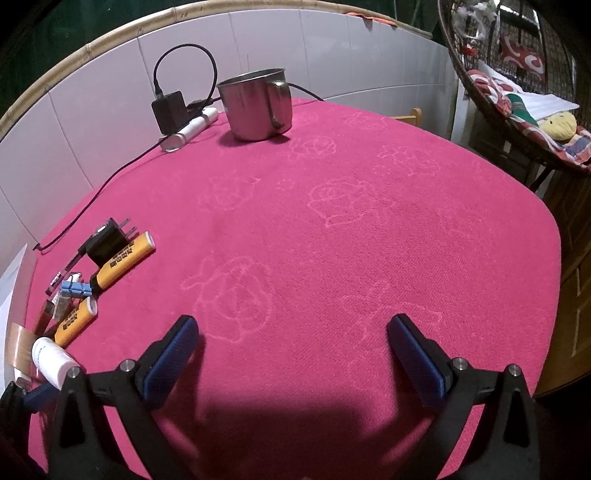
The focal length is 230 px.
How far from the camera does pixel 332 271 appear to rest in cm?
13.6

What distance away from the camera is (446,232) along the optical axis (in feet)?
0.452

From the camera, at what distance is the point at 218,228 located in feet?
0.579

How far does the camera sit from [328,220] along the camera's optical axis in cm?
16.3

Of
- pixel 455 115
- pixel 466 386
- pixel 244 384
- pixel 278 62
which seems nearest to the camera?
pixel 466 386

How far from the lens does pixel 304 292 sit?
13.0 centimetres

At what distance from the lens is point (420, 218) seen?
15.0cm

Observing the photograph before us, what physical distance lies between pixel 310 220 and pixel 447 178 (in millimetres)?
141

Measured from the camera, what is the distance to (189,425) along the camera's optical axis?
0.279ft

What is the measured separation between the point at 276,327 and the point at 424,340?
7.6 cm

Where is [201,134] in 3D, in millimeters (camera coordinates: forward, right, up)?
(337, -161, 200)

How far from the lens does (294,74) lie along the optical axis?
45.8 cm

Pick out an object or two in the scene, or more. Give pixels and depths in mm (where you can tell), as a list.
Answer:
- wicker basket chair [491,48]
- steel mug [255,103]: 232 mm

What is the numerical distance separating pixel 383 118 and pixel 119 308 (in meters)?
0.388

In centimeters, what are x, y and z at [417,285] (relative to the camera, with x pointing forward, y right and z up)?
(11.9, 7.3, -2.1)

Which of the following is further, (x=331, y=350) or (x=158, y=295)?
(x=158, y=295)

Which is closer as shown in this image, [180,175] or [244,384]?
[244,384]

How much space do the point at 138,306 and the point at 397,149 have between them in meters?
0.286
